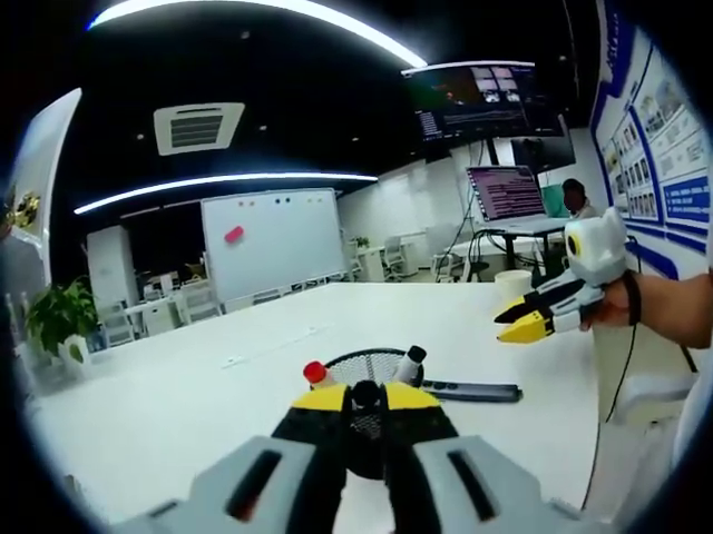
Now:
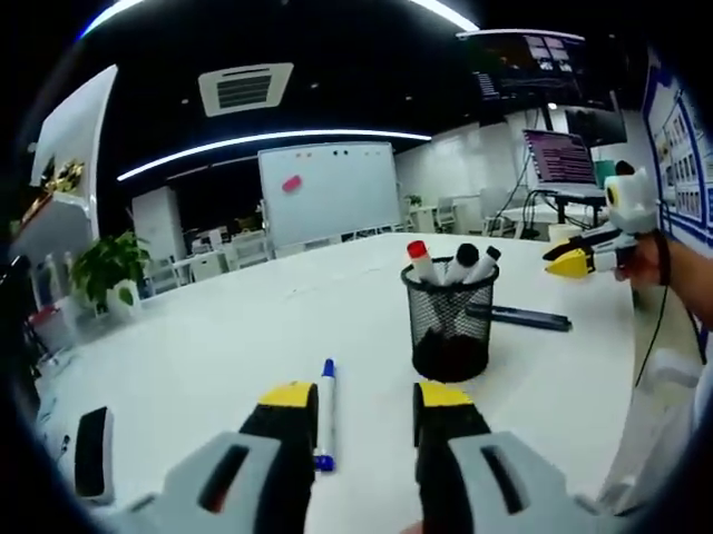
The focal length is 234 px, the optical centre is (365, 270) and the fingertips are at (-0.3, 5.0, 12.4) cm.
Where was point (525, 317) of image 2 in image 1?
[468, 393]
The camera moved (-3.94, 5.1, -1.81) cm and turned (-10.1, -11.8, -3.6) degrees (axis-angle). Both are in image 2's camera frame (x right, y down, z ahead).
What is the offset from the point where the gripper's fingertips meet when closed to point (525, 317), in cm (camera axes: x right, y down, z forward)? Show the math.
Match in image 1: (468, 393)
Lens distortion: too large to triangulate
Depth ≈ 23.6 cm
Right of the camera ≈ 19.6 cm
Down from the camera ≈ 5.8 cm
From the fingertips = (right, down, depth) - fingertips = (19.6, 5.8, 23.6) - (-0.3, 5.0, 12.4) = (19.9, 0.8, 11.2) cm
Between the fingers? no
